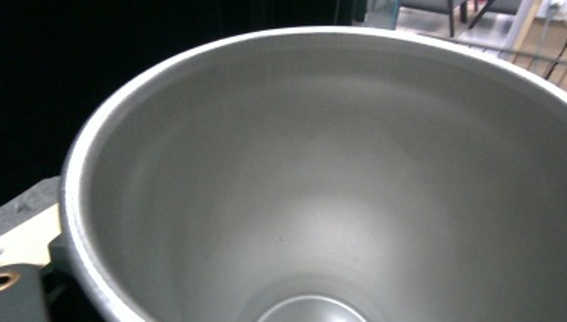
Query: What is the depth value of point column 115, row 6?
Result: Close to 0.969 m.
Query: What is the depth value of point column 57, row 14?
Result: Close to 0.872 m.
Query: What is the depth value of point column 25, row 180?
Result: Close to 0.955 m.
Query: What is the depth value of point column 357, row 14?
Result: Close to 1.351 m.
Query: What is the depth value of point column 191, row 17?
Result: Close to 1.174 m.
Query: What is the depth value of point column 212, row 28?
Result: Close to 1.263 m.
